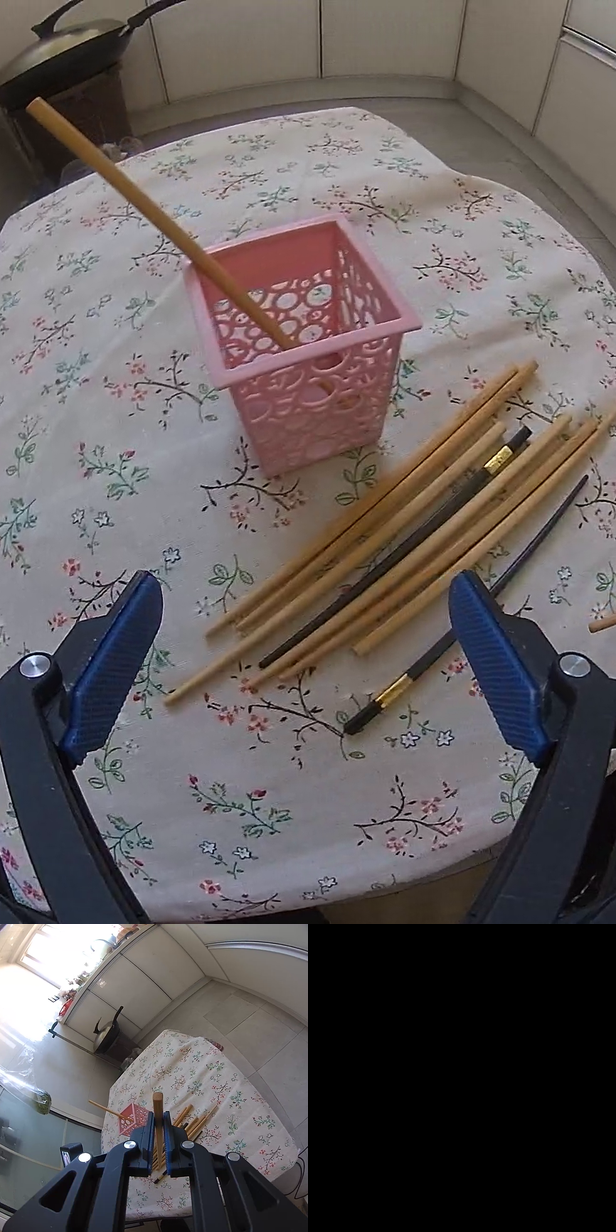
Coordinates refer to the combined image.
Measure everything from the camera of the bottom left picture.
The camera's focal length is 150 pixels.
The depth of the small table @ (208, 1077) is 37.8 centimetres.
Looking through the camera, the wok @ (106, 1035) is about 101.9 centimetres away.
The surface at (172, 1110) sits 41.9 centimetres from the camera.
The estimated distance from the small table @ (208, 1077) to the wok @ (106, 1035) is 87.2 centimetres.
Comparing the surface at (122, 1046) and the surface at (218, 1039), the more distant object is the surface at (122, 1046).
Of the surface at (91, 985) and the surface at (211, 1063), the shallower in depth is the surface at (211, 1063).
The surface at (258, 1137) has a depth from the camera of 21.6 centimetres.
